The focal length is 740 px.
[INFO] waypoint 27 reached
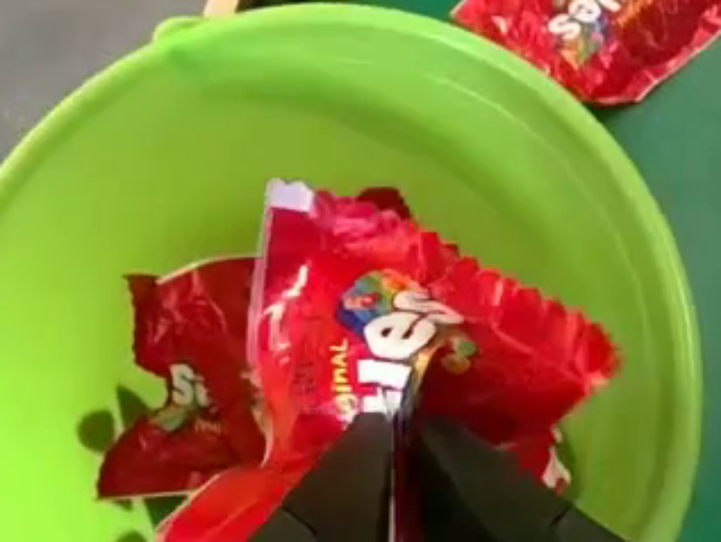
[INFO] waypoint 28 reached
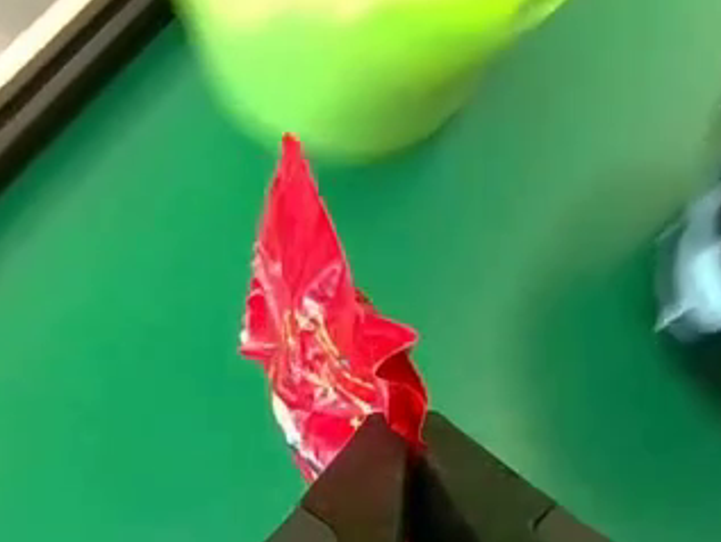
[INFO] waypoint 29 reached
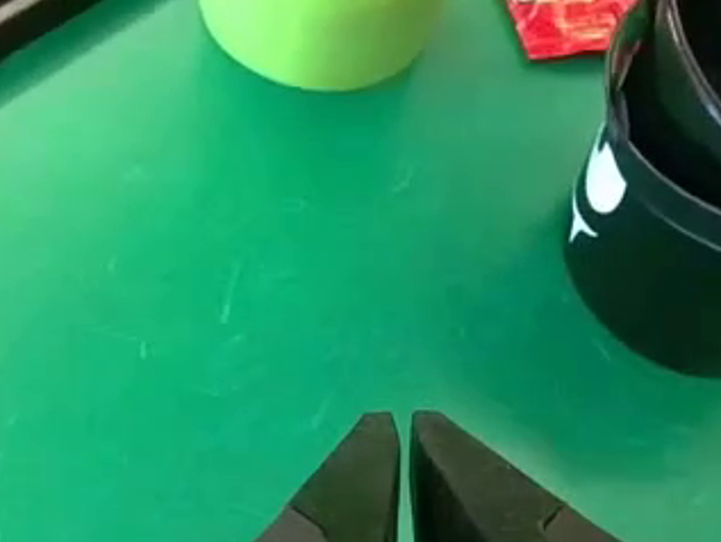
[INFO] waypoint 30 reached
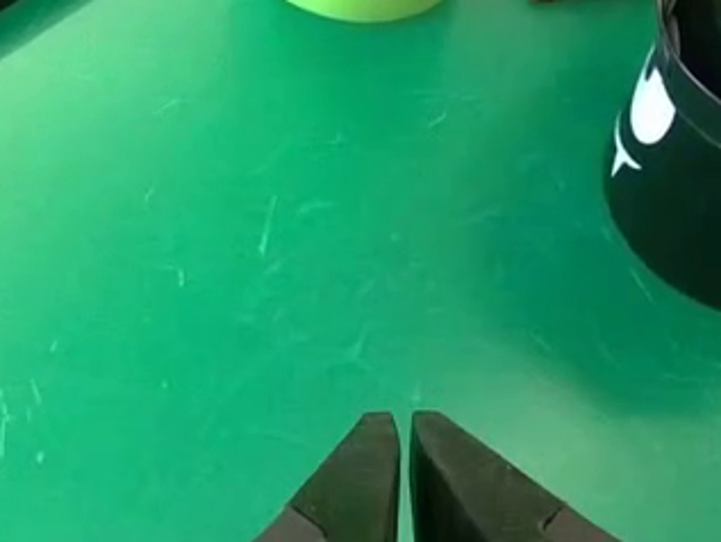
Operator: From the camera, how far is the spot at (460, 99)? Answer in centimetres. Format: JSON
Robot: {"value_cm": 32.0}
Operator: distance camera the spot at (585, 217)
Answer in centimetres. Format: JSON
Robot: {"value_cm": 30.1}
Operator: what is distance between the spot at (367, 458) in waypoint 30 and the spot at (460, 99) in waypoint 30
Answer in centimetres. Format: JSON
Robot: {"value_cm": 25.6}
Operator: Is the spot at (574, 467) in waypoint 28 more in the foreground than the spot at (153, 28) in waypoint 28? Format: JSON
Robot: {"value": true}
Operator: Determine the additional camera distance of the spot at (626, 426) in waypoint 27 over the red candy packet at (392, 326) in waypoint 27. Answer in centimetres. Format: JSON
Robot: {"value_cm": 2.4}
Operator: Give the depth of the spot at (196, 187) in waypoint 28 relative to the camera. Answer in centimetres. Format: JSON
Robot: {"value_cm": 28.8}
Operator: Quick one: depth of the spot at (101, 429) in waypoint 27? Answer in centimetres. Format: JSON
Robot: {"value_cm": 18.5}
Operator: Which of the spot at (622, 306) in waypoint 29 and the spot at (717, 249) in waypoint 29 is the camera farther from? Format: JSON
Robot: {"value": "spot at (622, 306) in waypoint 29"}
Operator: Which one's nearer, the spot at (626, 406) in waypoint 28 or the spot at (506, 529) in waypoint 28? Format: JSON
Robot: {"value": "spot at (506, 529) in waypoint 28"}
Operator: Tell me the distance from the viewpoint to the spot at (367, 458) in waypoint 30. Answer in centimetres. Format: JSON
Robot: {"value_cm": 8.6}
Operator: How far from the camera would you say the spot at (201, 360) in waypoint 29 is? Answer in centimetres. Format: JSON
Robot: {"value_cm": 26.4}
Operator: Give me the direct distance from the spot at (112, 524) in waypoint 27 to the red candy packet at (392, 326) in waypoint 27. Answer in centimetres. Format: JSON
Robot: {"value_cm": 10.5}
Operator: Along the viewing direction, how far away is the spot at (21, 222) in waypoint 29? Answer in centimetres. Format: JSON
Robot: {"value_cm": 28.0}
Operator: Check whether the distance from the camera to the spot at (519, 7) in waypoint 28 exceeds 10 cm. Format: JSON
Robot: {"value": true}
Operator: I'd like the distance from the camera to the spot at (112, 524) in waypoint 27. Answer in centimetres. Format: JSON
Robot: {"value_cm": 17.5}
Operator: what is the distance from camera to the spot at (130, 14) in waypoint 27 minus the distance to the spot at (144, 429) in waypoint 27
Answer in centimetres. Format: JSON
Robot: {"value_cm": 122.7}
